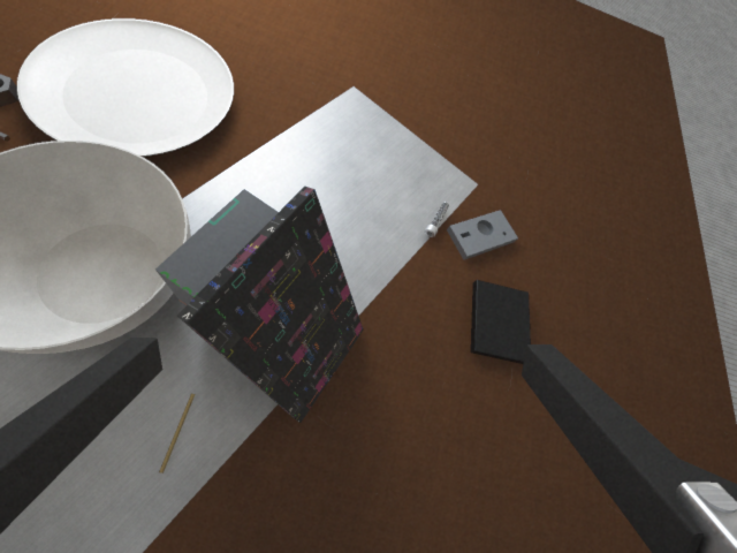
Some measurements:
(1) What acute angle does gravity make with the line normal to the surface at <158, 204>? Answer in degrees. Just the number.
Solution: 58
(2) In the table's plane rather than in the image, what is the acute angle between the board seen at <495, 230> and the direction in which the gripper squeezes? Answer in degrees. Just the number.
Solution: 25
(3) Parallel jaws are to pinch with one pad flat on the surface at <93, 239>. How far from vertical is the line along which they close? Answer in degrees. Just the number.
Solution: 0
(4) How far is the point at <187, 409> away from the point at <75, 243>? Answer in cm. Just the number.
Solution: 17.3
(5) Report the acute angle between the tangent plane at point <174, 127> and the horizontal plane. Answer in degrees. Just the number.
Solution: 0
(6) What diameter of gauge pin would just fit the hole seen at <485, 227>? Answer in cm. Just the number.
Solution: 2.0
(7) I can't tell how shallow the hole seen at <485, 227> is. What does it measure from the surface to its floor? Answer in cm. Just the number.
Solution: 0.7
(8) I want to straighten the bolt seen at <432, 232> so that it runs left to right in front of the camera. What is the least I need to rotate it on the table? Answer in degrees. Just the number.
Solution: 61
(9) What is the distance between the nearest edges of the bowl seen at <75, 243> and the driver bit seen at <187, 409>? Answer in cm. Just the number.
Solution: 6.5
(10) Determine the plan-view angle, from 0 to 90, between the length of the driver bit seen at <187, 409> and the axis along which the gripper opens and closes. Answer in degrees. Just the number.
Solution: 79
